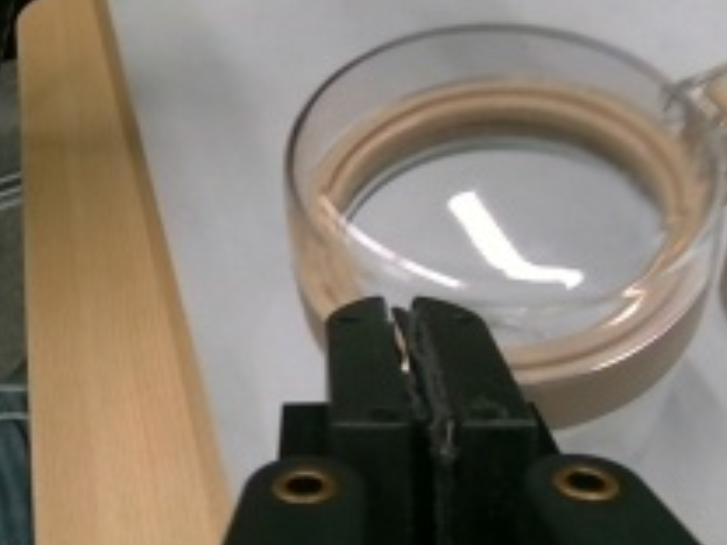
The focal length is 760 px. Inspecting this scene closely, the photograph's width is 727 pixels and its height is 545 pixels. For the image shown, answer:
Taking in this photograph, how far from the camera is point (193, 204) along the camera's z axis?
291 millimetres

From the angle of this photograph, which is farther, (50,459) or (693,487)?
(50,459)

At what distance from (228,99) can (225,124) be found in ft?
0.05

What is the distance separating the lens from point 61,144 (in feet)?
1.14

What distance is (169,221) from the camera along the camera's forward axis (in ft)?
0.94

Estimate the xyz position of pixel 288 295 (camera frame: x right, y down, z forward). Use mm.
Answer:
(-26, 8, 258)

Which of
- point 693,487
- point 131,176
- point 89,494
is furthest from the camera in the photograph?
point 131,176

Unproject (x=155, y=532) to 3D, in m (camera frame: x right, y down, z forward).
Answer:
(-0.063, 0.078, 0.223)

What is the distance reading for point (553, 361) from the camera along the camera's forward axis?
0.421 feet

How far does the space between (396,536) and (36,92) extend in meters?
0.36

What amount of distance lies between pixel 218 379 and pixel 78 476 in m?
0.06

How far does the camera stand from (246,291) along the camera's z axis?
10.27 inches

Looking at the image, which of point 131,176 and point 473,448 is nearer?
point 473,448

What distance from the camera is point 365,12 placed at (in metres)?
0.36

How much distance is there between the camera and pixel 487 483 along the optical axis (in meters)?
0.07

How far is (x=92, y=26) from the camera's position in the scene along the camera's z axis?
0.40m

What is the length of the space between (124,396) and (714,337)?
19.0 cm
